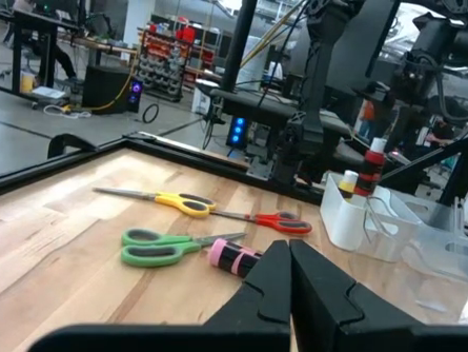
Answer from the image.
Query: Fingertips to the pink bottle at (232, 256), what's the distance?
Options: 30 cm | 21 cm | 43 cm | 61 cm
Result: 30 cm
